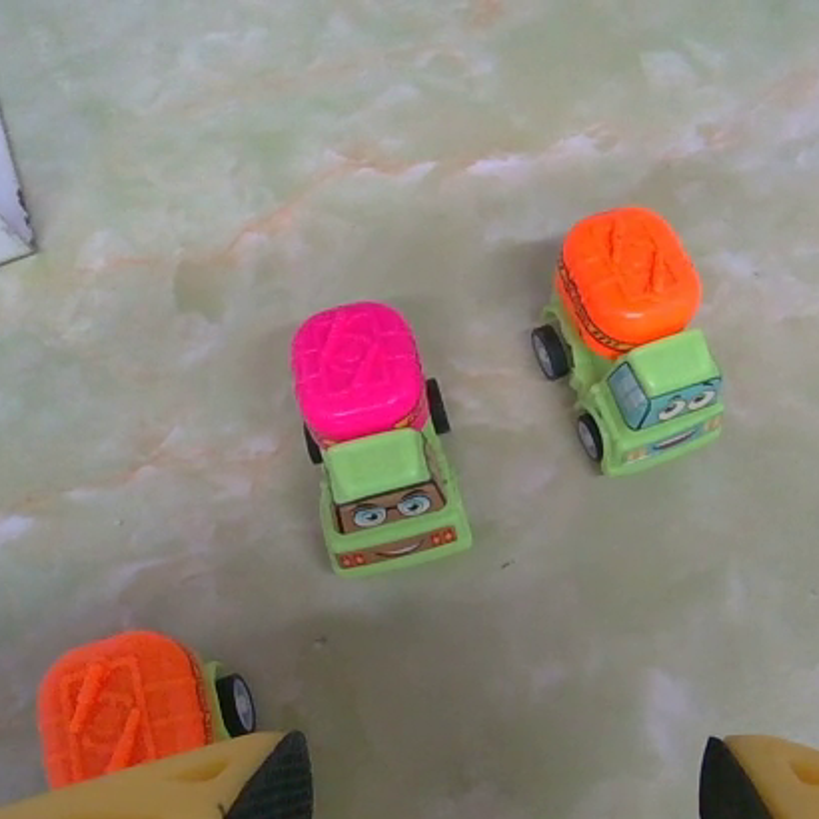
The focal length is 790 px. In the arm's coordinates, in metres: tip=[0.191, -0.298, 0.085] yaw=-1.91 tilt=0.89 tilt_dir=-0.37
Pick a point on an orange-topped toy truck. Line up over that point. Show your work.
Orange-topped toy truck: at (132, 698)
Where the gripper would land: (498, 750)
Gap right in the picture ~ -0.061 m
Gap up in the picture ~ 0.006 m
Picture right, in the arm's axes = (cos(yaw), sin(yaw)) = (cos(-1.91), sin(-1.91)) = (-0.333, -0.943)
Picture up, in the arm's axes = (-sin(yaw), cos(yaw)) = (0.943, -0.333)
Move = gap right * picture right + gap up * picture up = -0.061 * (-0.333, -0.943) + 0.006 * (0.943, -0.333) = (0.026, 0.056) m
Target = tip + move = (0.191, -0.298) + (0.026, 0.056) = (0.217, -0.242) m
Length of the move = sqrt(0.026**2 + 0.056**2) = 0.062 m
Lined up to begin with (within 0.02 m)? 0.062 >= 0.02, so no
